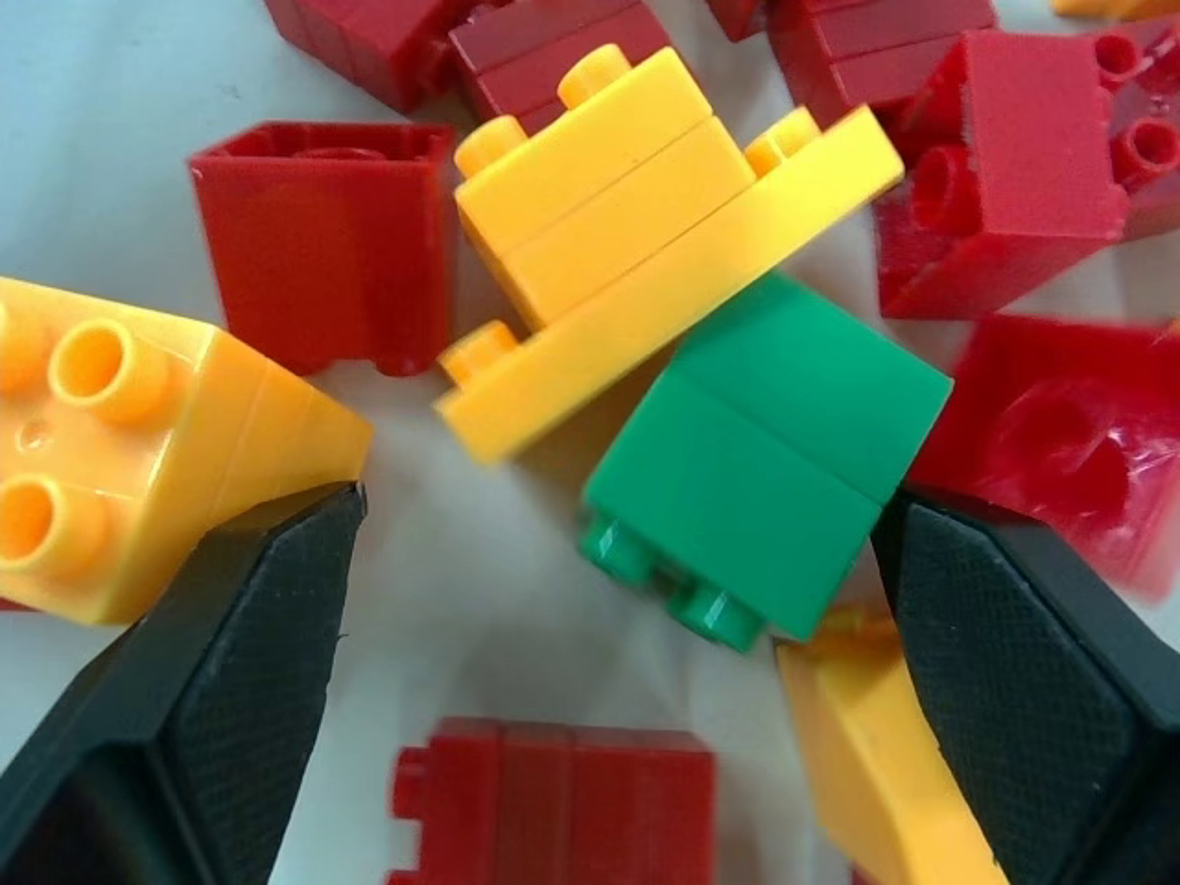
Prompt: Any idea how wide the green block is?
Response: 32 mm

Prompt: The green block — depth?
Response: 89 mm

Prompt: i need the depth for the yellow brick
Response: 88 mm

